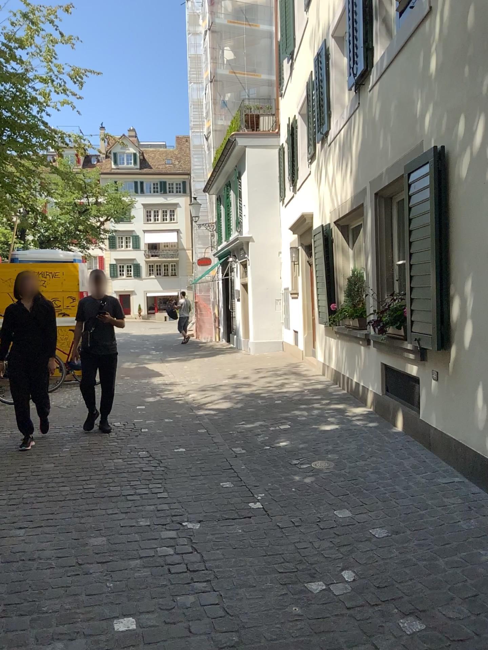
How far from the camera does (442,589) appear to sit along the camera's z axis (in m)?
2.49

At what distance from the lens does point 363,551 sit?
2.89 metres

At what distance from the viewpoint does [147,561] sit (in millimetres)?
2811

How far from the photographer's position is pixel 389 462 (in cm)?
429

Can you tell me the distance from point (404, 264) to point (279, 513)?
2.40m

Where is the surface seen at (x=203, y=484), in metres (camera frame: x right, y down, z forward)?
(-0.31, 1.21, 4.04)

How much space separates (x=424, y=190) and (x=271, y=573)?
3023mm

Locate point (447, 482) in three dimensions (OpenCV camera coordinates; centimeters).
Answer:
(141, 111, 376)

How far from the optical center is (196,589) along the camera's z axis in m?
2.53

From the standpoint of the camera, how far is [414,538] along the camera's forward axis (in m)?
2.99

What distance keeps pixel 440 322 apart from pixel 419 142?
1.47m

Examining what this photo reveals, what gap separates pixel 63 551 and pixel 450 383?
2961mm

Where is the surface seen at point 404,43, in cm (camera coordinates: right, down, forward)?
(140, -246, 476)

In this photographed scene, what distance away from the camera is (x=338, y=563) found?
2.77 metres

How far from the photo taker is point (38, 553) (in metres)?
2.91

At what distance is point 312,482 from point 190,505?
94 centimetres

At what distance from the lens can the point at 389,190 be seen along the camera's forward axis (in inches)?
197
